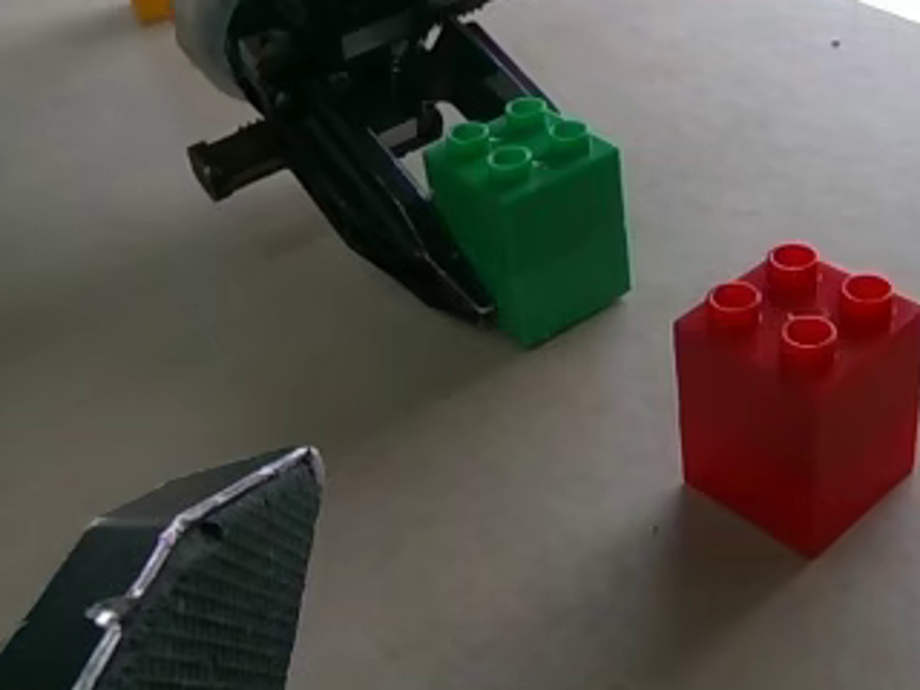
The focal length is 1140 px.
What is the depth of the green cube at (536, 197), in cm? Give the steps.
Physical size ≈ 4.7 cm
Edges: (497, 122), (597, 312)
Size in pixels = sqrt((597 - 497)^2 + (312 - 122)^2) = 215 px
Depth = focal length * physical size / size in pixels = 1140 * 4.7 / 215 = 24.9 cm
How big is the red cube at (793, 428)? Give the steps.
Physical size ≈ 5.1 cm
Edges: (785, 540), (807, 245)
Size in pixels = sqrt((807 - 785)^2 + (540 - 245)^2) = 296 px
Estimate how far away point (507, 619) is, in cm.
18.8
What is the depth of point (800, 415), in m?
0.178
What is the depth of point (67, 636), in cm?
6.7
